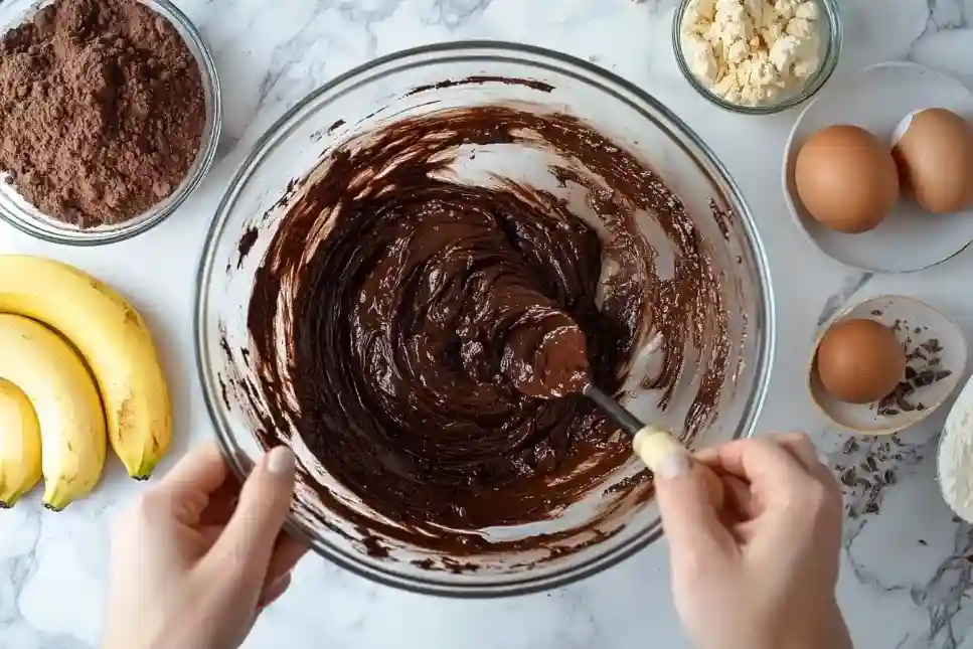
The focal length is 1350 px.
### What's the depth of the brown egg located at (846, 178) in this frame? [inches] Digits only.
25.8

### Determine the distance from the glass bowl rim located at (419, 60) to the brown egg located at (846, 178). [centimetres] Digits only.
21.5

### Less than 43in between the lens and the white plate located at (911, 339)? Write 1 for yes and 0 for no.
1

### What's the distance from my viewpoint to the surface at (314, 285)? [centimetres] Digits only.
68.0

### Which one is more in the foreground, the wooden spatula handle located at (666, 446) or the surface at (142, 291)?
wooden spatula handle located at (666, 446)

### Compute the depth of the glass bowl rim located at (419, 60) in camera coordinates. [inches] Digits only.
25.3

